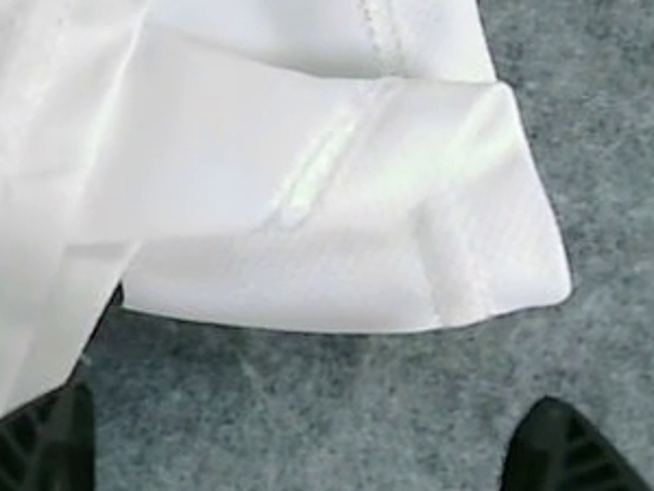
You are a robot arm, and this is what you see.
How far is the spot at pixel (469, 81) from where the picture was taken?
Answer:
17.5 centimetres.
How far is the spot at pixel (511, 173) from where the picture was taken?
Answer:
15.7 centimetres.
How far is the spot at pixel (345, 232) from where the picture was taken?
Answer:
14.9 centimetres.
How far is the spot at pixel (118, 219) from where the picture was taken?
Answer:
14.9 centimetres.
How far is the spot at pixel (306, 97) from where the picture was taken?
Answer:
15.4 centimetres.
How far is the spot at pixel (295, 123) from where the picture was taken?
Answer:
15.1 centimetres.
